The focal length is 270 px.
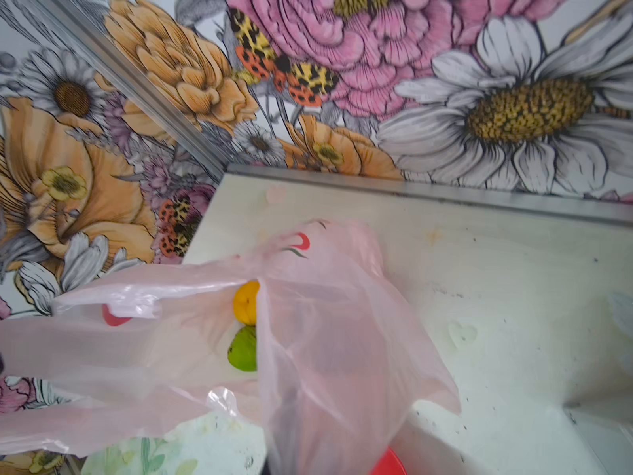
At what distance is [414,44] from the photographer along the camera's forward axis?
28.5cm

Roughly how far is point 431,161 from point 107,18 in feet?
1.809

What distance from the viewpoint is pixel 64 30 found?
43.1 cm

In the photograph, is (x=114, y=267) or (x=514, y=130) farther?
(x=114, y=267)

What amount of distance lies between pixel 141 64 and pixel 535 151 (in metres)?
0.644

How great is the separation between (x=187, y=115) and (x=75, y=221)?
305mm

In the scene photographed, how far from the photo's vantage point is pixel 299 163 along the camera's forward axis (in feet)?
1.927

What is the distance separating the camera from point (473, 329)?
35.2 centimetres

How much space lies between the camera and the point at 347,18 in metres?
0.288

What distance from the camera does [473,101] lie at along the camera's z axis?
1.031ft

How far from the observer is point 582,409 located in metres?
0.264

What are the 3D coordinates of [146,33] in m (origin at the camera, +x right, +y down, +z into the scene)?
(-0.267, -0.299, 0.417)

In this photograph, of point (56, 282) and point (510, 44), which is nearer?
point (510, 44)

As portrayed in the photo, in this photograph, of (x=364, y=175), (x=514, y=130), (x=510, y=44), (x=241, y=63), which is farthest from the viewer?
(x=364, y=175)

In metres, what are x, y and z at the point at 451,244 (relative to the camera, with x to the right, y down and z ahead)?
(0.197, 0.012, 0.405)

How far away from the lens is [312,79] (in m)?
0.373

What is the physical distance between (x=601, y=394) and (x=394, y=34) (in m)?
0.408
